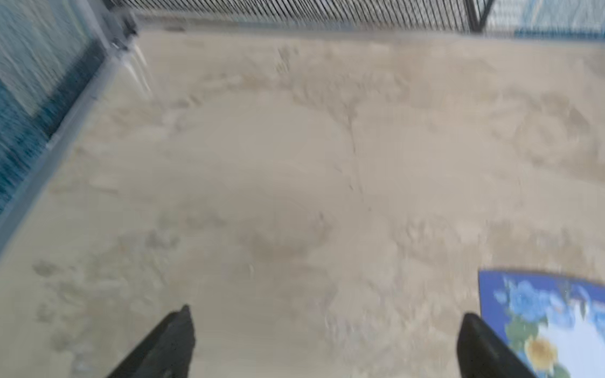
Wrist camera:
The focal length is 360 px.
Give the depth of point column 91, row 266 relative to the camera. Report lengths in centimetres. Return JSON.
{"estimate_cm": 27.9}
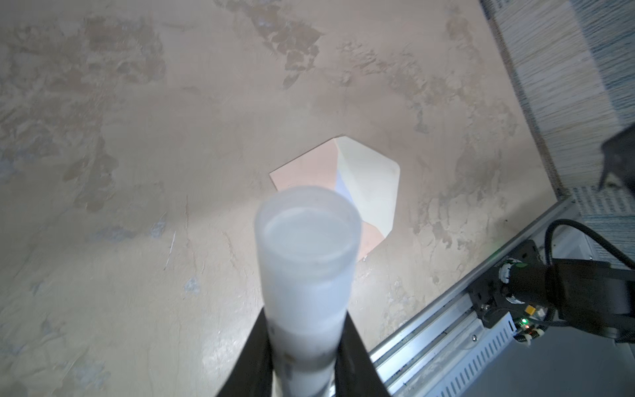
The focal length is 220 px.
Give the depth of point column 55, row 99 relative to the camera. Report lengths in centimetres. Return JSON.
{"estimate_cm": 23.3}
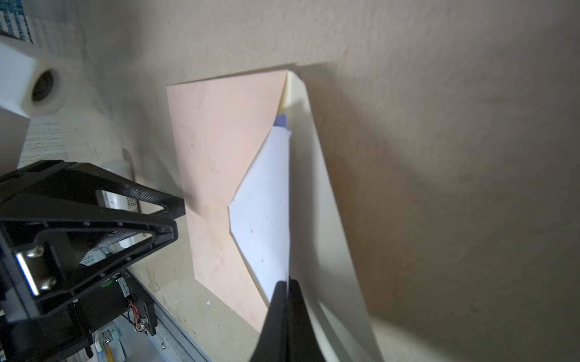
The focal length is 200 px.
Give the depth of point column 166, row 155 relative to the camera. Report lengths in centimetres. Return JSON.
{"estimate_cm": 17.2}
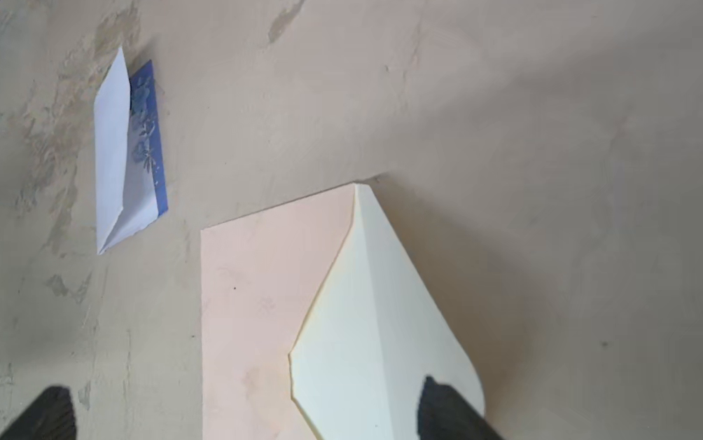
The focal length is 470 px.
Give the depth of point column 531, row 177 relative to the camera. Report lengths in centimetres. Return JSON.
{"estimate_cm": 20.6}
